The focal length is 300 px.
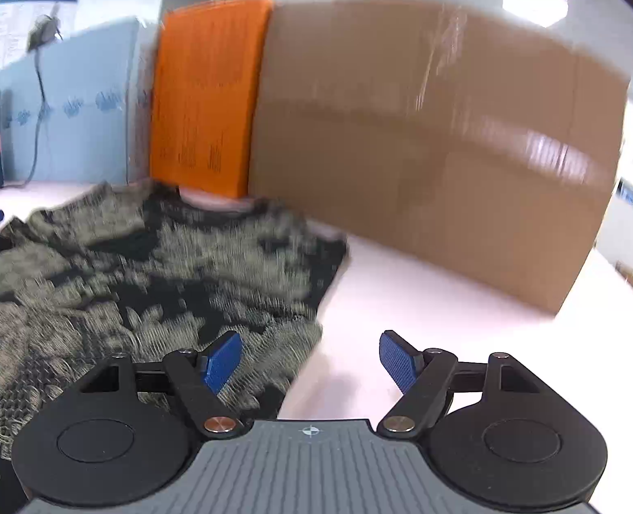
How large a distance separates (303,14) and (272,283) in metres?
0.299

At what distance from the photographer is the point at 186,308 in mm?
198

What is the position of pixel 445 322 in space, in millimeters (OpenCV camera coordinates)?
(114, 57, 249)

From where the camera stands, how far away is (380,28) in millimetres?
238

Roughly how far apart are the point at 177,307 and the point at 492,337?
26.4cm

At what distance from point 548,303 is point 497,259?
0.081 m

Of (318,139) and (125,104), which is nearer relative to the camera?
(318,139)

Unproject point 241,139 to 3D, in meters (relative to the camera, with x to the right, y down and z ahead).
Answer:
(-0.092, -0.146, 0.351)

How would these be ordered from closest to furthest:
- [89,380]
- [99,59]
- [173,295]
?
[89,380], [173,295], [99,59]

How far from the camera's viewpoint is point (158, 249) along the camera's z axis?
263 millimetres

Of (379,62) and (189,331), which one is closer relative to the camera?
(189,331)

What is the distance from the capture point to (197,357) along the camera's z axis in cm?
9.9

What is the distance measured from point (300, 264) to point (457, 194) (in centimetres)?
16.5

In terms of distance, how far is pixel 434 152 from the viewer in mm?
263

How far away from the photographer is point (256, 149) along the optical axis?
0.356m

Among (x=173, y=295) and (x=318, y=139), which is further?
(x=318, y=139)

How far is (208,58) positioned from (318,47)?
0.515 feet

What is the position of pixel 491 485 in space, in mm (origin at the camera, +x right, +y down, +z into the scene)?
(30, 38, 34)

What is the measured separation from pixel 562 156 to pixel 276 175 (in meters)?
0.315

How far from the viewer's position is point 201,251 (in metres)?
0.273

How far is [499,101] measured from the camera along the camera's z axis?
214mm

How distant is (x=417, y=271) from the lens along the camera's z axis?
0.313m

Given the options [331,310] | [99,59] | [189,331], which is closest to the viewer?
[189,331]
